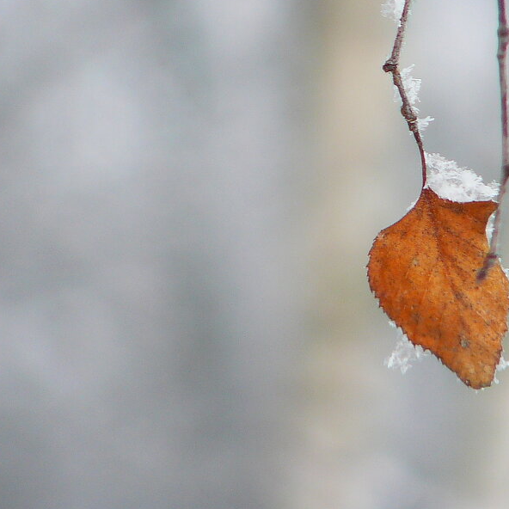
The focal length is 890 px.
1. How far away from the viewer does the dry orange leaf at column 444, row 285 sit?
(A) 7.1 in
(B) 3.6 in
A
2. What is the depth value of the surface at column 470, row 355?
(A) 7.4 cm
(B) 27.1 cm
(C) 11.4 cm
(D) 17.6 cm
D
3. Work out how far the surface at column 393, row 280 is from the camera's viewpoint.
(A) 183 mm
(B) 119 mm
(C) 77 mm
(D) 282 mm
A
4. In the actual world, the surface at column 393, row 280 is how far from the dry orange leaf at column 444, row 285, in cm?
1.0 cm
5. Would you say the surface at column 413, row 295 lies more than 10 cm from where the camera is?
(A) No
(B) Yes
B
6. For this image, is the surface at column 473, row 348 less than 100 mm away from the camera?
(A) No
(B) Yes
A
